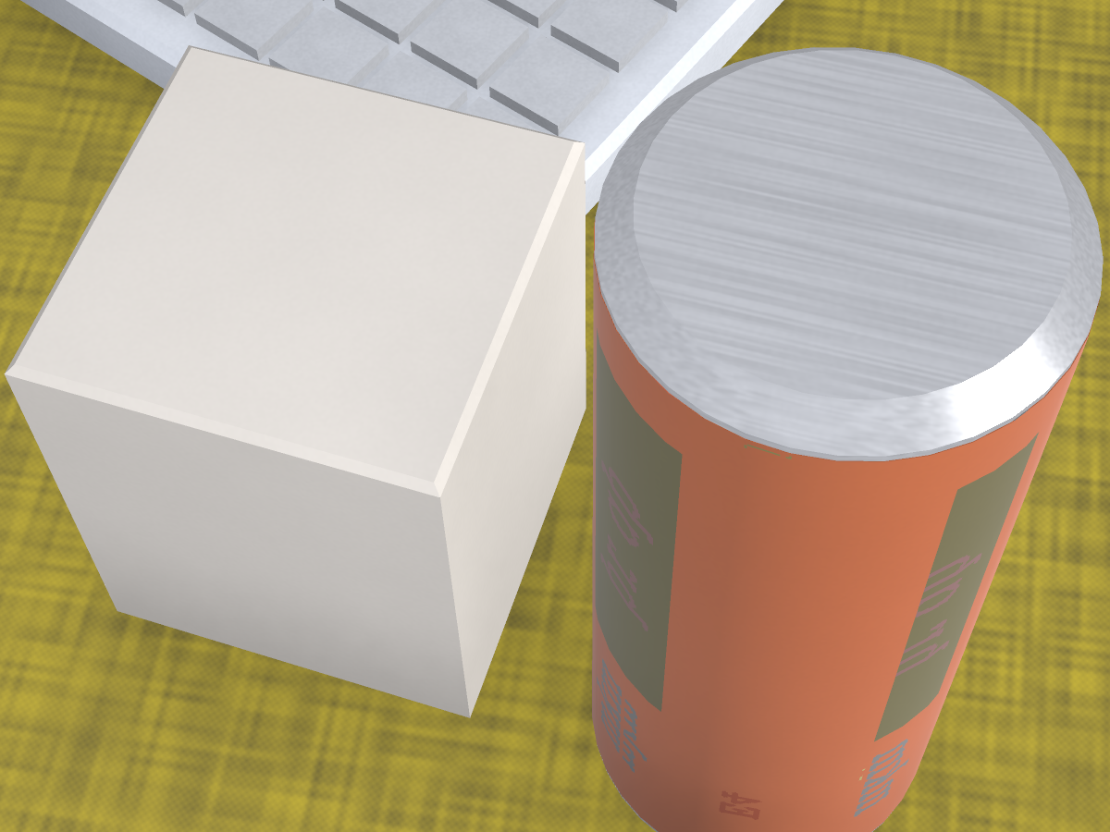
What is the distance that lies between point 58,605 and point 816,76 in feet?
0.58

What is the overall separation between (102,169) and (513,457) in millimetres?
128

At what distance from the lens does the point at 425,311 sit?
26.6cm

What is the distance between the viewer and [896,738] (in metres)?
0.26

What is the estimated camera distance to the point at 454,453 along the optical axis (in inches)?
10.04

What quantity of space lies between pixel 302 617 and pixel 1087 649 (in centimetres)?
12.8

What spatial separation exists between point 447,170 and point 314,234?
0.02 meters

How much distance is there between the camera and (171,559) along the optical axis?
0.30m

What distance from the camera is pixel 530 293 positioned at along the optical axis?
0.895ft

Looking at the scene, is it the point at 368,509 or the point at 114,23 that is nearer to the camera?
the point at 368,509

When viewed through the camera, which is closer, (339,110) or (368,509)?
(368,509)

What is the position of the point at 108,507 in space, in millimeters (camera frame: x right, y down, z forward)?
(-66, 14, 290)

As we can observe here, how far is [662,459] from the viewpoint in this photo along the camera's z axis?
0.681 feet

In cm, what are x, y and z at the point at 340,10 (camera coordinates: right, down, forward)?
(-4.1, -7.9, 37.8)

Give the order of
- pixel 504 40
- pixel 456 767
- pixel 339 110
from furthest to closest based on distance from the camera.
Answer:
pixel 504 40, pixel 456 767, pixel 339 110

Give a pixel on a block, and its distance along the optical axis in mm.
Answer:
(318, 373), 261 mm

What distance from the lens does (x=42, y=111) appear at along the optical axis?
0.38m

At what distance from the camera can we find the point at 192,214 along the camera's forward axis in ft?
0.90
